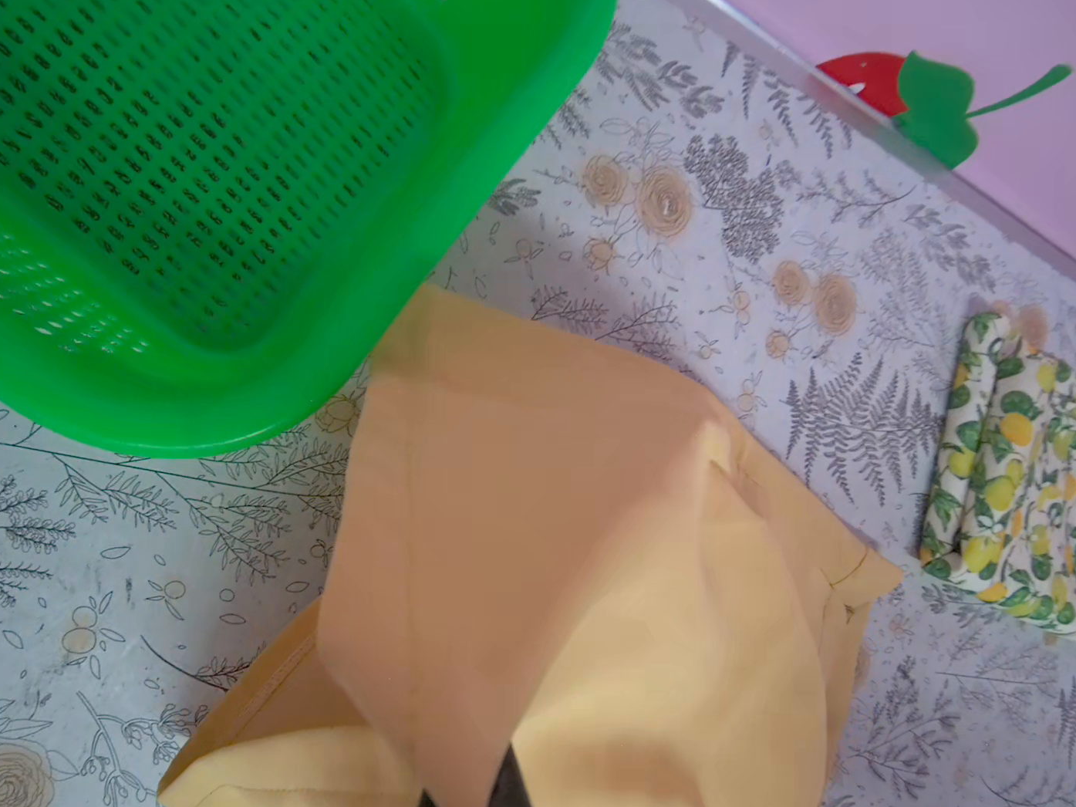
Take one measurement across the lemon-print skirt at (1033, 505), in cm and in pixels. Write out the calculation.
Physical size ≈ 19.3 cm
Endpoints: (1006, 613), (1069, 365)
Apparent size = √((1069 − 1006)² + (613 − 365)²) = 256 px
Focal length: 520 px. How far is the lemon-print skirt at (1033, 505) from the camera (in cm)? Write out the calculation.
Distance from the camera = focal length × physical size ÷ apparent size = 520 × 19.3 ÷ 256 = 39.2 cm
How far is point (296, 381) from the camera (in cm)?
16.4
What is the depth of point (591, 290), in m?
0.29
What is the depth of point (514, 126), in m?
0.18
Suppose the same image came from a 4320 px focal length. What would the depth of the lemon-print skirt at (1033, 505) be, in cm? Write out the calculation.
Distance from the camera = focal length × physical size ÷ apparent size = 4320 × 19.3 ÷ 256 = 325.7 cm
